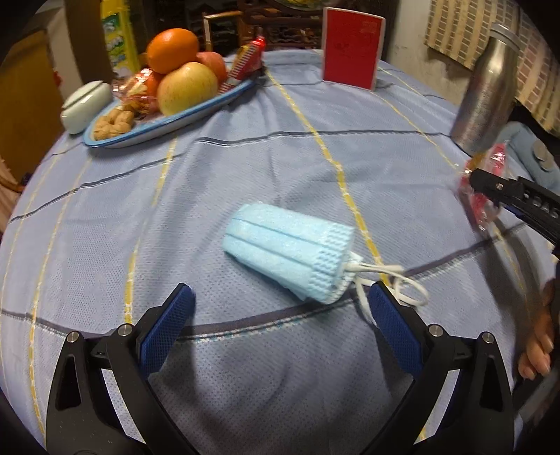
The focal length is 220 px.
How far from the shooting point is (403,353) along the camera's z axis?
6.5 centimetres

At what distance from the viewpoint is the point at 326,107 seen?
0.246m

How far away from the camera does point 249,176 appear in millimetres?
168

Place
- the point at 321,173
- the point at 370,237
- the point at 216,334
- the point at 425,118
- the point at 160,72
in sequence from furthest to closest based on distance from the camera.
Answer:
the point at 425,118, the point at 160,72, the point at 321,173, the point at 370,237, the point at 216,334

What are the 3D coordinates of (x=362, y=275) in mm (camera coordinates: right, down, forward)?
(49, 31, 120)

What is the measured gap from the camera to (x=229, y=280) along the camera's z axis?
0.390ft

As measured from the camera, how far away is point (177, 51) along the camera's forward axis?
0.180 meters

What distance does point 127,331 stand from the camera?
62 millimetres

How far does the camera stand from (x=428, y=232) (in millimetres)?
136

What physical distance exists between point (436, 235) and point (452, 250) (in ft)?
0.060

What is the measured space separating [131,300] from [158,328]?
0.166 feet

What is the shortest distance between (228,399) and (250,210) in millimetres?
105

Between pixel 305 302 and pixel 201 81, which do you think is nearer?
pixel 305 302

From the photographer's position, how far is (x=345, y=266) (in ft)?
0.299

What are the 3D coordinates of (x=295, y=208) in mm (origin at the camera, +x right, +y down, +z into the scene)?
(10, -11, 149)

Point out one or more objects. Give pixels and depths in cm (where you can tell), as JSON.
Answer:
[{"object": "folded blue face mask", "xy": [287, 242], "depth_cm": 10.0}, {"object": "white lidded dish", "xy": [84, 105]}, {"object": "blue-rimmed fruit plate", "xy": [196, 116], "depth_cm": 21.3}, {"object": "blue tablecloth", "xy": [245, 158], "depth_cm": 18.2}]

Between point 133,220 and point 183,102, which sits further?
point 183,102

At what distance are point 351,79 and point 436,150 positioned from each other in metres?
0.197
